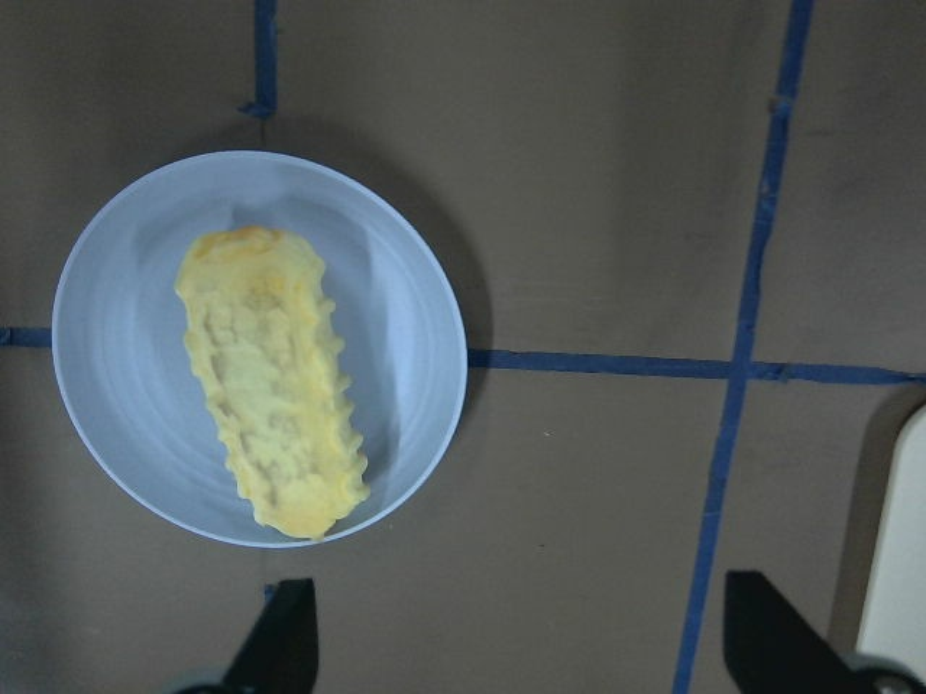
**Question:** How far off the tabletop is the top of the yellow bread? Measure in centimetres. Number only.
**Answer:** 4.8

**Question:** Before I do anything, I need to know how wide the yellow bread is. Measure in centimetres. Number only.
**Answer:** 6.2

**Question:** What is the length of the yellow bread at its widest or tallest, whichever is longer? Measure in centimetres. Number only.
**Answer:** 15.0

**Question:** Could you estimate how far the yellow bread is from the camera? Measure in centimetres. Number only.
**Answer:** 30.1

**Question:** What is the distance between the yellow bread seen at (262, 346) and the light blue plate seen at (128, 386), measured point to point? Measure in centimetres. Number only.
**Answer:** 9.9

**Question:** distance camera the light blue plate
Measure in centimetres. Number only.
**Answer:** 34.8

